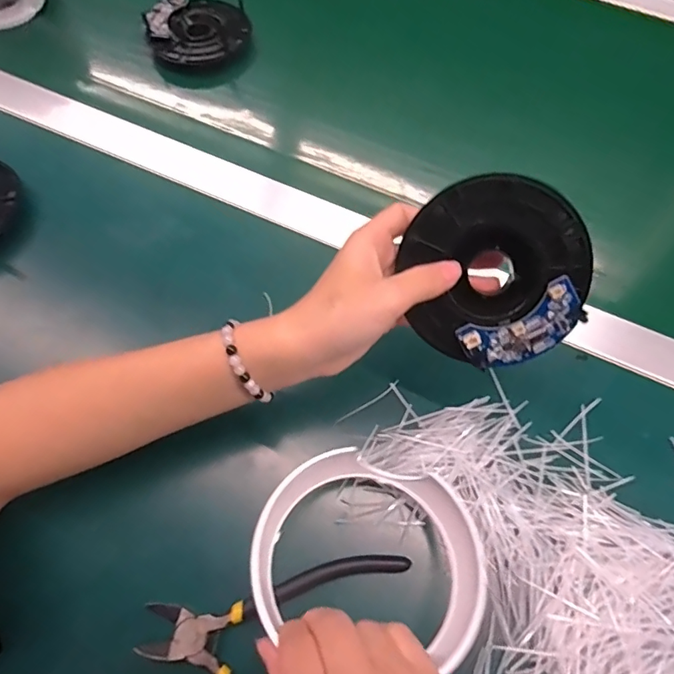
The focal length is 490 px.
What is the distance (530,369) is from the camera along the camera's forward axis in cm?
36.0

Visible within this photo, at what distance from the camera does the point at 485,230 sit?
26.9cm

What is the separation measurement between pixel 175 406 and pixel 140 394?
1.9 centimetres

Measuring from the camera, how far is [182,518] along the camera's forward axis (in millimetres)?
321

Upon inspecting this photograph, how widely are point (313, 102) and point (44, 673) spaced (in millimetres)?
1345

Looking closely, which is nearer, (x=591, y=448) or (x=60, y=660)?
(x=60, y=660)

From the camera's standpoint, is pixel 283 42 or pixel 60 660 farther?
pixel 283 42

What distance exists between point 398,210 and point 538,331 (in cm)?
10.3

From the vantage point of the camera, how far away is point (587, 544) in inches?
11.95

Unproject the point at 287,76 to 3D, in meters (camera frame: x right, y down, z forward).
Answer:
(-0.127, -0.675, 1.281)

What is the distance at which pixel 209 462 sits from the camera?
13.33 inches

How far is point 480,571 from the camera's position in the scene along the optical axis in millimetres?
252

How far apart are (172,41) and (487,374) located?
442mm

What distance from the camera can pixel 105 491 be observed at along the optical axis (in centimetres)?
30.8

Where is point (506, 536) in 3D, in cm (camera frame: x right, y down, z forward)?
(10.5, 12.4, 30.5)

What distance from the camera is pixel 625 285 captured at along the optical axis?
2.914 feet

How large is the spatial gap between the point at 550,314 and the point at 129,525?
0.917ft

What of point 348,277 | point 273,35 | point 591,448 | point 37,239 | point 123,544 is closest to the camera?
point 348,277

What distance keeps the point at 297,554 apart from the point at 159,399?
12.7cm

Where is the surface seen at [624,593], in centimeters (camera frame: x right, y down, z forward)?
(16.8, 15.0, 28.9)

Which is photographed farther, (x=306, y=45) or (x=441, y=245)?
(x=306, y=45)

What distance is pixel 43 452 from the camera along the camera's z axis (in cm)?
26.5

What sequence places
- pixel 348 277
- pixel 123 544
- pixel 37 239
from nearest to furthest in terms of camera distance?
pixel 348 277
pixel 123 544
pixel 37 239
